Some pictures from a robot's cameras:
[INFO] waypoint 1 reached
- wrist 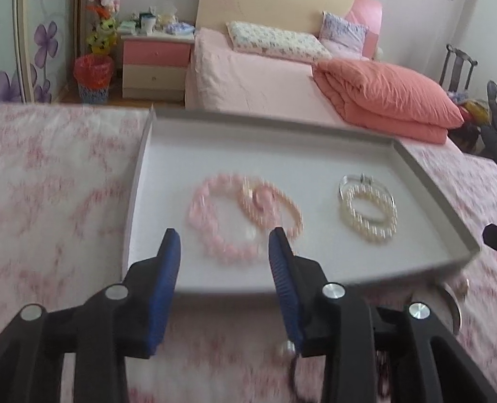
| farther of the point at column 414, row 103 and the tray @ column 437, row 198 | the point at column 414, row 103 |
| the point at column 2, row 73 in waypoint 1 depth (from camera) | 86.1 cm |
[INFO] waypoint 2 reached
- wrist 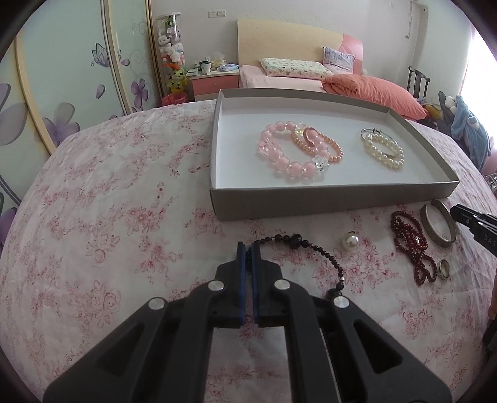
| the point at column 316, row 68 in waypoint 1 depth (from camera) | 146.8 cm |
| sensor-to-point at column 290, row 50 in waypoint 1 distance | 161.3 cm |
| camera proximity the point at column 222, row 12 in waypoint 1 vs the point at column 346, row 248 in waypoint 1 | the point at column 346, row 248 in waypoint 1 |
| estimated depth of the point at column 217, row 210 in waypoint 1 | 24.9 cm |
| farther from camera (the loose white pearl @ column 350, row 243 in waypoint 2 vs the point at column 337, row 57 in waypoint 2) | the point at column 337, row 57 in waypoint 2 |
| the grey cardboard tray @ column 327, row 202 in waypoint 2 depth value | 13.5 cm |
